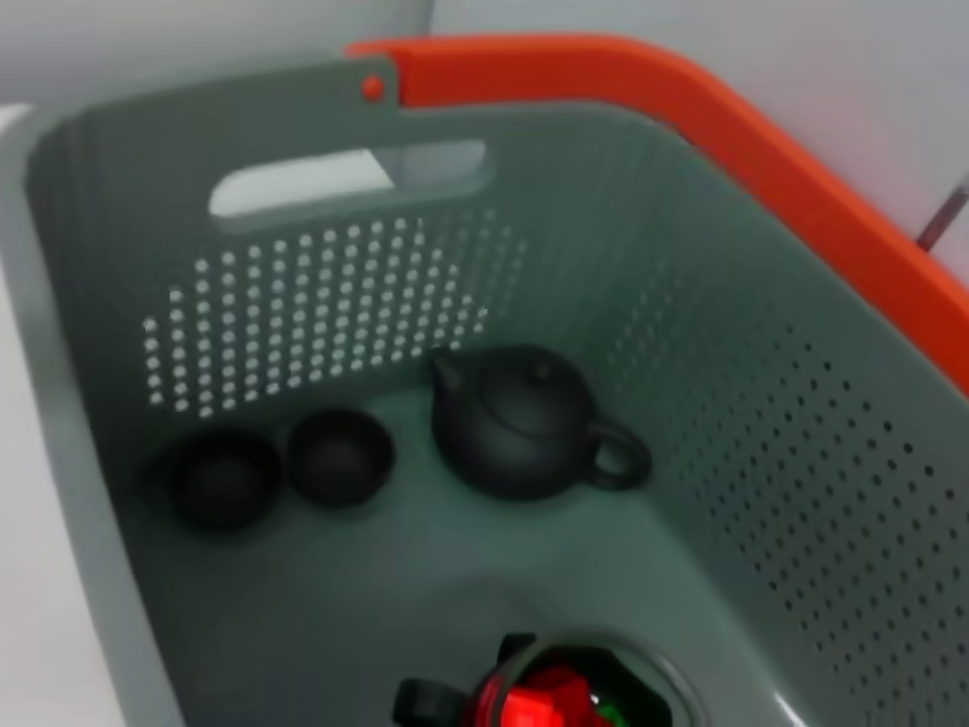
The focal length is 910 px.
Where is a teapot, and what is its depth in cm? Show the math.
Location: (520, 427)
Edges: (535, 347), (544, 497)
Size in the image = √((544 - 535)² + (497 - 347)²) = 150 px
Real size ≈ 6.9 cm
Depth = focal length × real size / size in the image = 910 × 6.9 / 150 = 41.9 cm
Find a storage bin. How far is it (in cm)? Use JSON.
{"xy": [641, 230], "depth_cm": 39.2}
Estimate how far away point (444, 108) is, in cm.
33.7
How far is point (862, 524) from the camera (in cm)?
34.3
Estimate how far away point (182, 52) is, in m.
0.61
